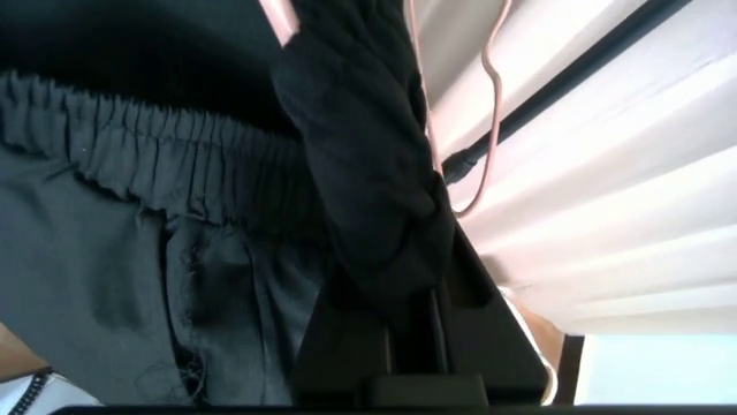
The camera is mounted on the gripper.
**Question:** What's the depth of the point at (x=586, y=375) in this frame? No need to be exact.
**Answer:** Roughly 134 centimetres

